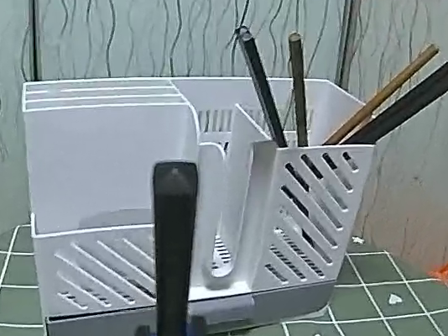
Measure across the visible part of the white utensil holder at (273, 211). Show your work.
Physical size ≈ 18.2 cm
Edges: (195, 78), (211, 325)
Size in the image = √((211 − 195)² + (325 − 78)²) = 248 px
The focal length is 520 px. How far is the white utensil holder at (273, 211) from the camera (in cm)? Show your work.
Distance from the camera = focal length × physical size / size in the image = 520 × 18.2 / 248 = 38.2 cm
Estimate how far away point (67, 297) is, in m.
0.345
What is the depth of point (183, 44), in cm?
69.6
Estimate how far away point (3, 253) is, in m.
0.478
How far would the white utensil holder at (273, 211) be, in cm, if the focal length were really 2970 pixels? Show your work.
Distance from the camera = focal length × physical size / size in the image = 2970 × 18.2 / 248 = 218.0 cm
